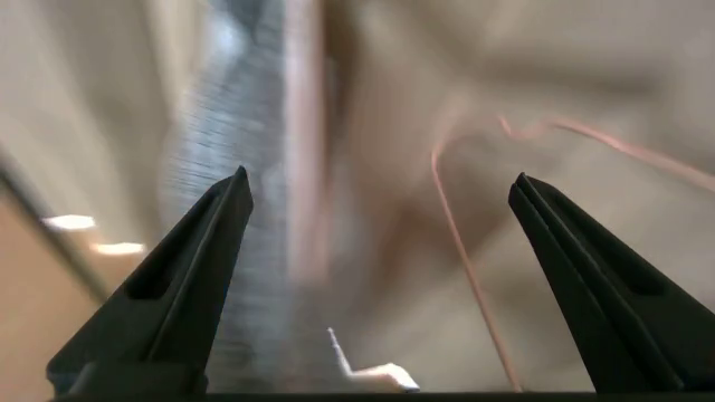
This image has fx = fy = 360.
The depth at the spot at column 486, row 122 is 14.4 inches.
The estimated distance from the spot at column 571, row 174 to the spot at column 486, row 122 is 4.6 inches.
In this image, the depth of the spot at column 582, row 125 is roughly 13.8 inches.
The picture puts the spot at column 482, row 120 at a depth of 14.3 inches.
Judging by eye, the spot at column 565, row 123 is 13.8 inches from the camera.
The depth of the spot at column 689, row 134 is 13.3 inches.
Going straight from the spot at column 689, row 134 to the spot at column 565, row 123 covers 4.3 inches.
